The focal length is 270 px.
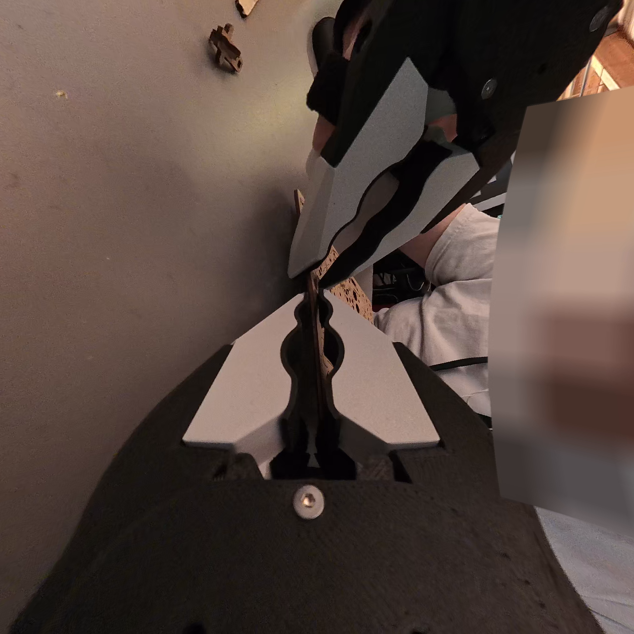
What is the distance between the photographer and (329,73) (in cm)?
11.2

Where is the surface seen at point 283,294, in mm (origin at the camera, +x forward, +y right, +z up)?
(175, -22, 15)

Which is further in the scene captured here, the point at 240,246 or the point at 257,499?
the point at 240,246

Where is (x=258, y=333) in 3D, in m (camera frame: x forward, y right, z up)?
(0.101, -0.022, -0.006)

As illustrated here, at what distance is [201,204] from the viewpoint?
0.127 meters

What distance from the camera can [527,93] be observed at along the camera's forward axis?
10.8 cm

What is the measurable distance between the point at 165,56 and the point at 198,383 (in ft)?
0.481

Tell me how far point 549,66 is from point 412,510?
16.0 centimetres

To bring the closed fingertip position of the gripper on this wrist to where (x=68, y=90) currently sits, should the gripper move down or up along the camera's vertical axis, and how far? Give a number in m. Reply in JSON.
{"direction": "up", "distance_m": 0.059}

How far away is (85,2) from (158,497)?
161mm

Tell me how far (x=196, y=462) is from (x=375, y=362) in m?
0.057

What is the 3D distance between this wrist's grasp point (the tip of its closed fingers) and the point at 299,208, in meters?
0.075

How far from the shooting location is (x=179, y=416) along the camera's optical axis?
0.071 metres

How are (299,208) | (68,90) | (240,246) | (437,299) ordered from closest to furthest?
1. (68,90)
2. (240,246)
3. (299,208)
4. (437,299)

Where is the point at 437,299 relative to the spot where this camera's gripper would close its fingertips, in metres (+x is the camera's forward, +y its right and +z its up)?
(0.229, 0.174, 0.011)

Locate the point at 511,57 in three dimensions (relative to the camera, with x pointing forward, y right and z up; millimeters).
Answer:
(96, 70, 94)

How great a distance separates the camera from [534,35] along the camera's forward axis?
94mm

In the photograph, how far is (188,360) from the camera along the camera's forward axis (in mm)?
110

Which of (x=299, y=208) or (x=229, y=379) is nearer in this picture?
(x=229, y=379)

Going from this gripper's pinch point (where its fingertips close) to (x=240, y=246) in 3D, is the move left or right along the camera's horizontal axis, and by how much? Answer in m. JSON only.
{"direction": "left", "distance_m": 0.041}

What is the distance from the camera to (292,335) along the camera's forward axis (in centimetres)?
10.0

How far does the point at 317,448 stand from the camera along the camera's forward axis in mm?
171

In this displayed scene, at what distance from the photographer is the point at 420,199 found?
0.132 metres

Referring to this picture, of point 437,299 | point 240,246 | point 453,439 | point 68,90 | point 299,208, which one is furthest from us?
point 437,299

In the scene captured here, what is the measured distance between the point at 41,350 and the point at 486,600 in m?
0.110

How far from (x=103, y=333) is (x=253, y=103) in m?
0.172

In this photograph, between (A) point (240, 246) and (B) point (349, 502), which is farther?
(A) point (240, 246)
